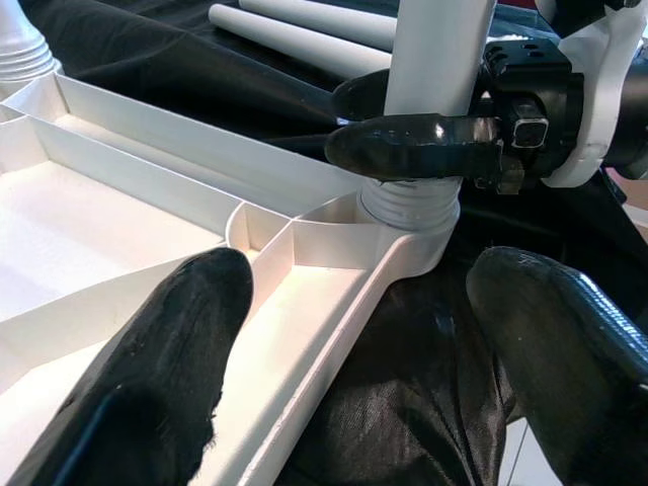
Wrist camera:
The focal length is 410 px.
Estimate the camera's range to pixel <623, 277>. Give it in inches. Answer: 8.7 in
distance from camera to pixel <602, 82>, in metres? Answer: 0.148 m
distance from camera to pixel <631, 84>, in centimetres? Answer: 15.2 cm
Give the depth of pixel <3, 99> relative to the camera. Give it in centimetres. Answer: 28.5 cm
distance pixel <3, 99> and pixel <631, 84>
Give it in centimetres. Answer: 36.5 cm
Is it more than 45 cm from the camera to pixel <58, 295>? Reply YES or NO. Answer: NO
